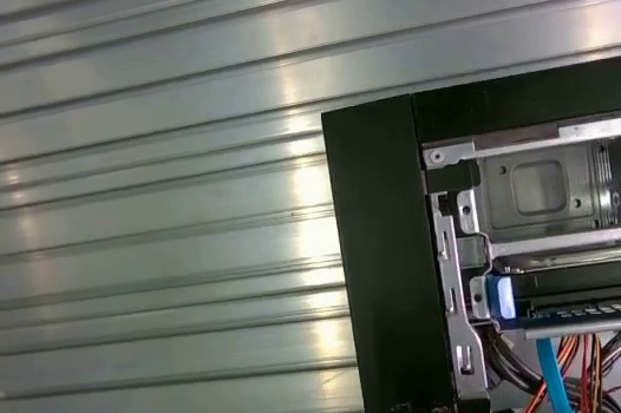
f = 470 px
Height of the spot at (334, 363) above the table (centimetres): 0.0
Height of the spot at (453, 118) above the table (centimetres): 17.4
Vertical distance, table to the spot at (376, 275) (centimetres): 17.3
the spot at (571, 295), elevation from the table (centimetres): 15.4
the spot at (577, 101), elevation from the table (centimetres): 17.5
